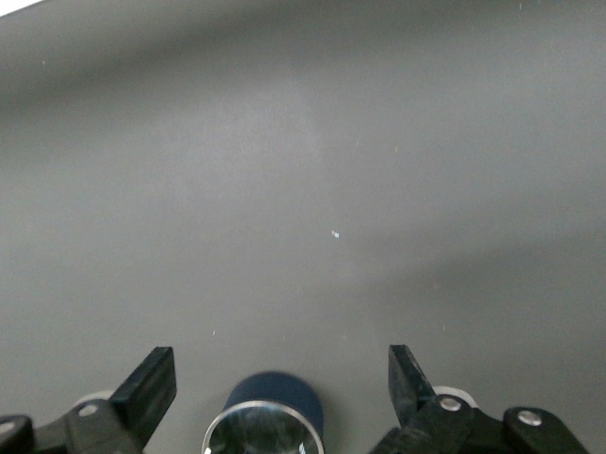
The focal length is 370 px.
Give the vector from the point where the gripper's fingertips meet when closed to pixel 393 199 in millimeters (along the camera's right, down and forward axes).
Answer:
(132, -107, 348)

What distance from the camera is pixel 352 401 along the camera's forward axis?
57.1 cm

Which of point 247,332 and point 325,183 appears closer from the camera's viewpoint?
point 325,183

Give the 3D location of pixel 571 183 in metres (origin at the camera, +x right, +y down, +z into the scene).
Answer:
(0.357, -0.065, 0.489)

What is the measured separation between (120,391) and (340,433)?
55.3 cm

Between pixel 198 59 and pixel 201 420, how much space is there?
1.829ft

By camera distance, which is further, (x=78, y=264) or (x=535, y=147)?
(x=78, y=264)

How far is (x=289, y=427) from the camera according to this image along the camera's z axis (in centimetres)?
50.2

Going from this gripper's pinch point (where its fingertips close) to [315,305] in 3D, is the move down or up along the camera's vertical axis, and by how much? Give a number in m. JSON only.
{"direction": "down", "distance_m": 0.049}

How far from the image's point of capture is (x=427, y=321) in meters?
0.54

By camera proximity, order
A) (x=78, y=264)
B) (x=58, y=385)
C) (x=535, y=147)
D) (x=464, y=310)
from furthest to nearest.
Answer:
(x=58, y=385)
(x=78, y=264)
(x=464, y=310)
(x=535, y=147)

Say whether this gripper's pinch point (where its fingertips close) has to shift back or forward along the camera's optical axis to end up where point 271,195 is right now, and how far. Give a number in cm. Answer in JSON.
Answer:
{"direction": "forward", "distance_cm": 36.1}

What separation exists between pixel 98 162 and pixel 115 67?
13.7cm

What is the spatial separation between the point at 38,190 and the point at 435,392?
2.084ft

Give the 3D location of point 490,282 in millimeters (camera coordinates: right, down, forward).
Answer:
(263, 74, 522)

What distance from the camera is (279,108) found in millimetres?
504

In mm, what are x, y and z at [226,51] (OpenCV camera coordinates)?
(-108, -245, 497)

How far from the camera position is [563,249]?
505 millimetres

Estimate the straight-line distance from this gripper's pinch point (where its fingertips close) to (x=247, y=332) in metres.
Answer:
0.42

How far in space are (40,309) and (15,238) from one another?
11.9 cm

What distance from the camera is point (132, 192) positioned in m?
0.54

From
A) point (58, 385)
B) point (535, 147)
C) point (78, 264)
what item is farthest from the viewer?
point (58, 385)

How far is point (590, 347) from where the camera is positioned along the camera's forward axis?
526 mm

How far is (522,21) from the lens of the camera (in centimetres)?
46.1

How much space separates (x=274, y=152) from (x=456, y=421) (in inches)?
17.90

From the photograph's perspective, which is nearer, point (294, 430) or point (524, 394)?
point (294, 430)

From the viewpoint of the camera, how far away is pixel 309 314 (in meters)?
0.55
